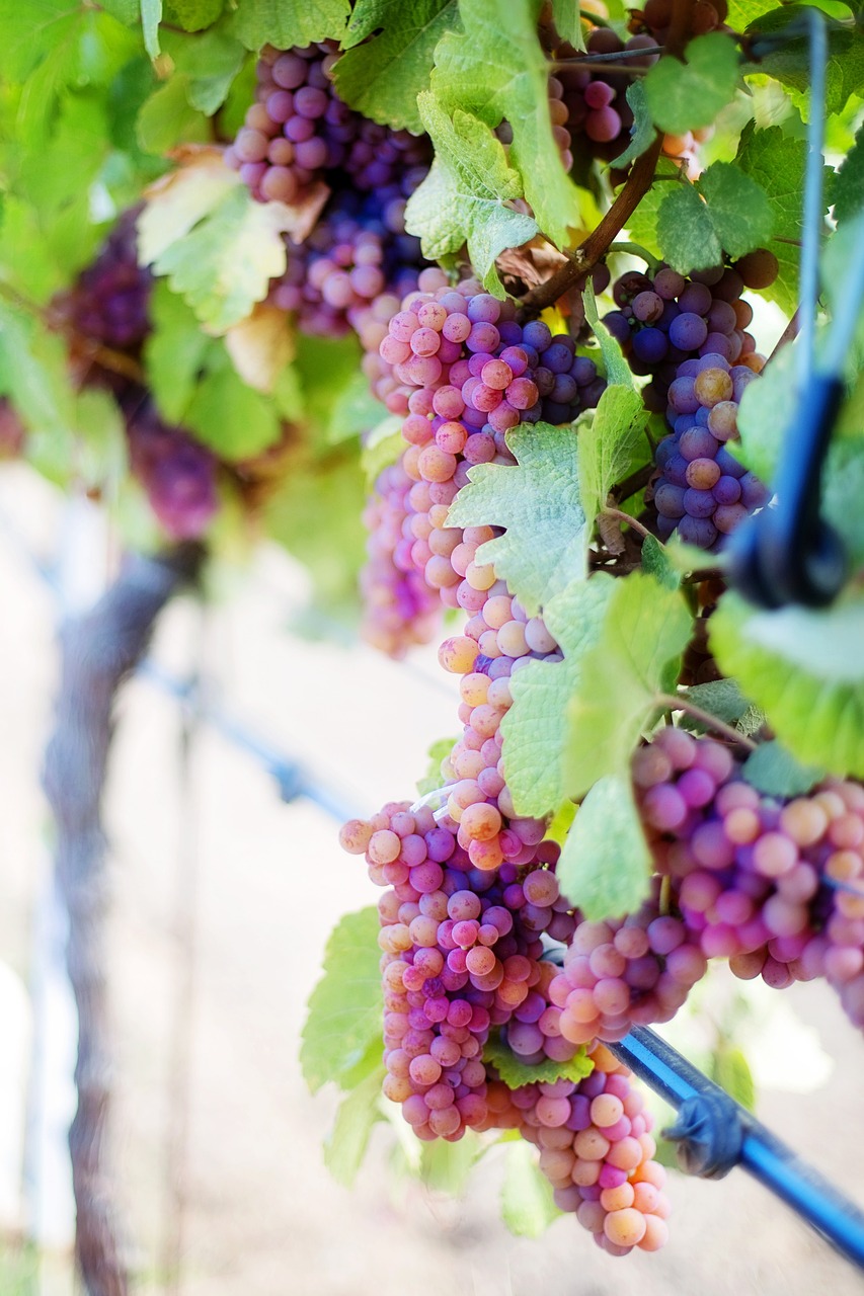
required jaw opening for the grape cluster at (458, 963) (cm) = 7
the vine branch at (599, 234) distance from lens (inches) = 20
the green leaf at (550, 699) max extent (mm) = 81
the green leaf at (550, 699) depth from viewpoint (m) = 0.45
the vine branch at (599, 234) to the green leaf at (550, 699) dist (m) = 0.18
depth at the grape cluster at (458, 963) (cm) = 50
